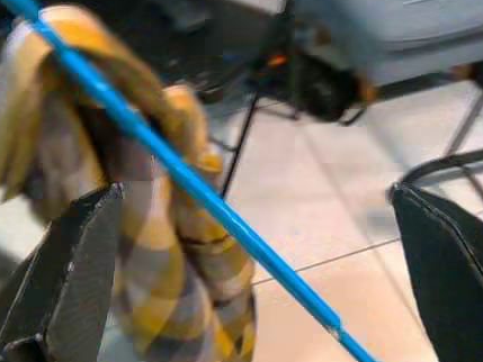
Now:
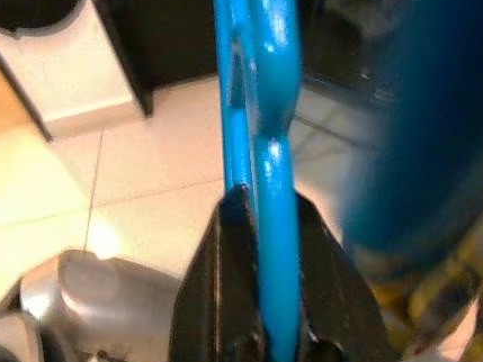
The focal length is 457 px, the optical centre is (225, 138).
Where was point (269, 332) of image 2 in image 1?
moved
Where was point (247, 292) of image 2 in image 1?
on the gripper
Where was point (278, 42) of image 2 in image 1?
moved
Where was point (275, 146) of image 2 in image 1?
moved
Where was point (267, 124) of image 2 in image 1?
moved
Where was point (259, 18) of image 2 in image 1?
moved
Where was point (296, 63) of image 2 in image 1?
moved
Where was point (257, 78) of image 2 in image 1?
moved
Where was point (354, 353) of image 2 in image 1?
on the gripper
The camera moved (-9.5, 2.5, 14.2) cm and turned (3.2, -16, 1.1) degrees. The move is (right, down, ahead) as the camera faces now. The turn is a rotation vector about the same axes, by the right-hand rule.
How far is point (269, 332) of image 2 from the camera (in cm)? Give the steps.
Match in image 1: it moved, so can't triangulate
Estimated depth ≈ 6.8 cm
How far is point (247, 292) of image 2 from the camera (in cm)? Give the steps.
Match in image 1: it moves with the camera, so can't triangulate
Estimated depth ≈ 7.1 cm
